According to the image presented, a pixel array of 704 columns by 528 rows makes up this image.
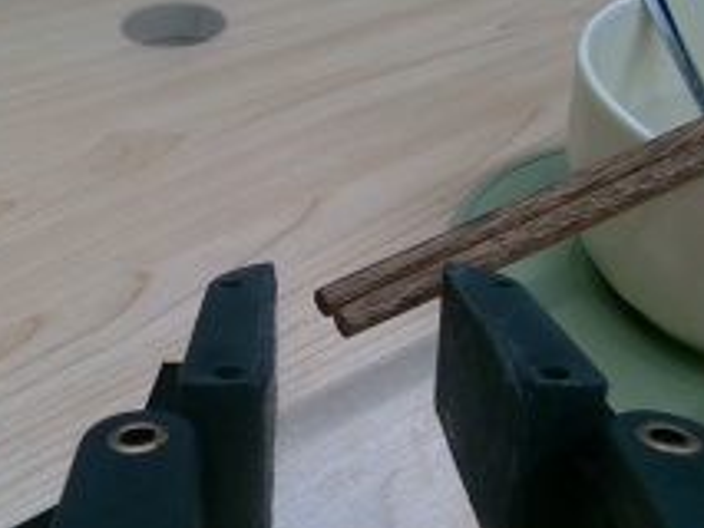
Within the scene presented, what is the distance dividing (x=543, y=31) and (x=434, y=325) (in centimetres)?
20.8

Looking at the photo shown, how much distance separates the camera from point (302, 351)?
197 millimetres

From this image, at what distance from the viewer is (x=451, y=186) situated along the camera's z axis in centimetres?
25.9

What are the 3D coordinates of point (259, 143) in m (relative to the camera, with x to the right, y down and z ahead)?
(-0.036, -0.046, 0.271)

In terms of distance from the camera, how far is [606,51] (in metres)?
0.205

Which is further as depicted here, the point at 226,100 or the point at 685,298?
the point at 226,100

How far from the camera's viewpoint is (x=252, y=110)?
0.944 ft

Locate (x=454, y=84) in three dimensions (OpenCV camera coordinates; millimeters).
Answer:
(43, -77, 313)

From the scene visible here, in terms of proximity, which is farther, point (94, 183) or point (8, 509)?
point (94, 183)

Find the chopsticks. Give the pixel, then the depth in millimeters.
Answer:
(662, 153), 137 millimeters

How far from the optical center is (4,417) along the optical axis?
0.173 m

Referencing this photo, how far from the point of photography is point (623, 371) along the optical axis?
0.194 metres

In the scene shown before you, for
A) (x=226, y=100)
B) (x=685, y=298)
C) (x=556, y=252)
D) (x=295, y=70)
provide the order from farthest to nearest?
(x=295, y=70) > (x=226, y=100) > (x=556, y=252) > (x=685, y=298)

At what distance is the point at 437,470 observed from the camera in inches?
6.81

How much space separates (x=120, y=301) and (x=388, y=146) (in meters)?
0.120

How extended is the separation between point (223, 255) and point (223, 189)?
3.5cm

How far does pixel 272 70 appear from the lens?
31.3 centimetres

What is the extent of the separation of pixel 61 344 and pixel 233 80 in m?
0.154
